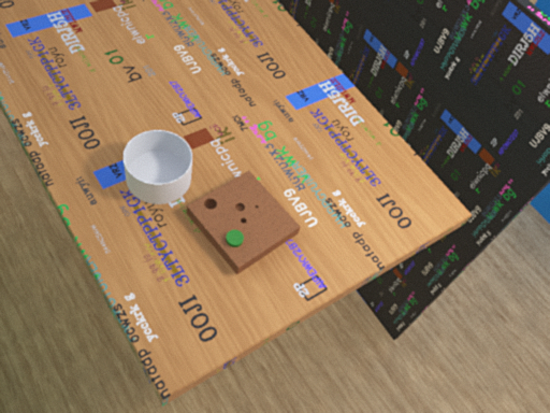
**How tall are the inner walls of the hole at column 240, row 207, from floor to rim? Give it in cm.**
0.7

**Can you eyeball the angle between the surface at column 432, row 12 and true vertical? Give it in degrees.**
0

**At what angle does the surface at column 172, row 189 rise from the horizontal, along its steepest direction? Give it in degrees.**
89

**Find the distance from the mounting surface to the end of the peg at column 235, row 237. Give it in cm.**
0.7

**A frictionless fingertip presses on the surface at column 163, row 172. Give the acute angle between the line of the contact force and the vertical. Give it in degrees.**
0

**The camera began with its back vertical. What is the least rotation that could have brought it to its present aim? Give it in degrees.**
56

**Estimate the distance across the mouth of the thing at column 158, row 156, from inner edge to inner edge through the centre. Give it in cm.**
8.8

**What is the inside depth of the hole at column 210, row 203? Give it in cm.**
1.3

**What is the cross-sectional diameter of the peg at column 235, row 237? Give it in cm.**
2.3

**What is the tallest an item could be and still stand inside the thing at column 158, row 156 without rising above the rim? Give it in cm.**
4.3

